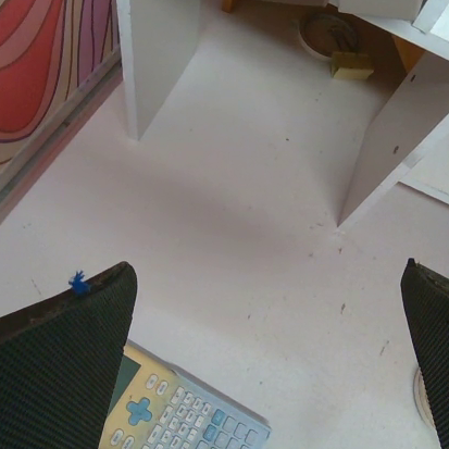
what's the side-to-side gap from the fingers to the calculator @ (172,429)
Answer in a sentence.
To line the gripper up with the calculator @ (172,429), it needs to move 7.8 centimeters to the left.
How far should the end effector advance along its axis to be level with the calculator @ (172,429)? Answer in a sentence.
The remaining forward travel before the fingers are even with the calculator @ (172,429) is 0.6 centimeters.
